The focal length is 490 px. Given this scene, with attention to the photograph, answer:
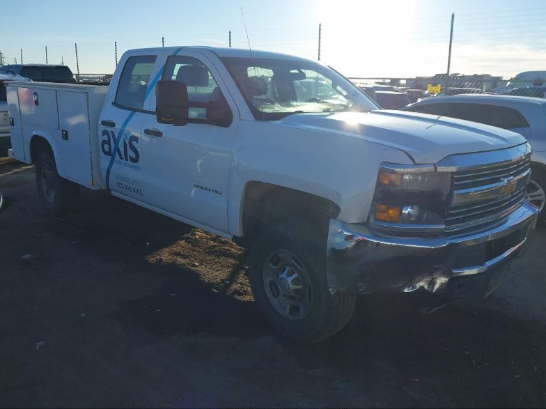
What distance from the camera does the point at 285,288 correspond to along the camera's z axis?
11.4 ft

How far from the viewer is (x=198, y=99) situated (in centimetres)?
417

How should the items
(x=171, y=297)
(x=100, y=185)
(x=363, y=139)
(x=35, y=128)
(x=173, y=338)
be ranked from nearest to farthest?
(x=363, y=139) → (x=173, y=338) → (x=171, y=297) → (x=100, y=185) → (x=35, y=128)

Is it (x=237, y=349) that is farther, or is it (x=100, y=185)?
(x=100, y=185)

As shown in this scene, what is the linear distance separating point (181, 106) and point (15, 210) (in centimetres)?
435

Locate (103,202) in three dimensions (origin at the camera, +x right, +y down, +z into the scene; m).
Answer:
(-2.50, -0.03, 7.26)

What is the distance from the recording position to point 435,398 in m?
2.99

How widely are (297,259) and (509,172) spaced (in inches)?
62.1

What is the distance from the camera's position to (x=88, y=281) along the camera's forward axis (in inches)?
181

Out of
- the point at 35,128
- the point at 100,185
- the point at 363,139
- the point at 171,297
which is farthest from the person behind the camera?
the point at 35,128

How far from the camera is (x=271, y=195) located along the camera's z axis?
3547 millimetres

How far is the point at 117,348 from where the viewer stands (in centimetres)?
350

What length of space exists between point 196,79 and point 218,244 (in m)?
2.09

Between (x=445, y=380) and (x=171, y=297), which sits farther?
(x=171, y=297)

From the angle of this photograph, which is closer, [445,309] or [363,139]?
[363,139]

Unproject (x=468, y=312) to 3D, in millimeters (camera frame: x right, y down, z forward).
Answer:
(1637, 904, 4095)

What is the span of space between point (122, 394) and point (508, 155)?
2930 mm

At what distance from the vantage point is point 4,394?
2977 millimetres

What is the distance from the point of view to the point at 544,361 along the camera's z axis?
339 centimetres

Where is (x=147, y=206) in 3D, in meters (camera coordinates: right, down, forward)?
(-1.23, 0.02, 4.80)

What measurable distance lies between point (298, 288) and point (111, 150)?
2682mm

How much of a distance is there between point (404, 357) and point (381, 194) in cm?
131

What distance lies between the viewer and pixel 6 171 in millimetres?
9605
